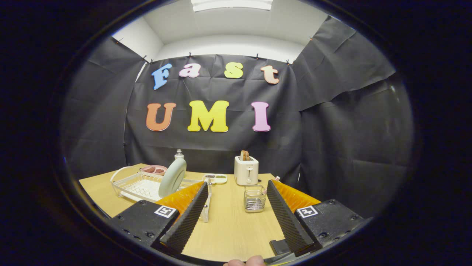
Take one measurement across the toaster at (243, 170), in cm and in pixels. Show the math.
Physical span ≈ 13.4 cm
Endpoints: (234, 170), (258, 170)
Span in the image = 258 - 234 = 24 px
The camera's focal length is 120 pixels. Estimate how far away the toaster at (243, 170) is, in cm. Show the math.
Distance = focal length · physical span / span in the image = 120 · 13.4 / 24 = 67.0 cm
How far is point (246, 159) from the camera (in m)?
0.70
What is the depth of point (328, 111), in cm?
66.6
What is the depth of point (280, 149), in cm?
103.8
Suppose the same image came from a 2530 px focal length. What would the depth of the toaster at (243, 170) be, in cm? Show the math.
Distance = focal length · physical span / span in the image = 2530 · 13.4 / 24 = 1412.6 cm
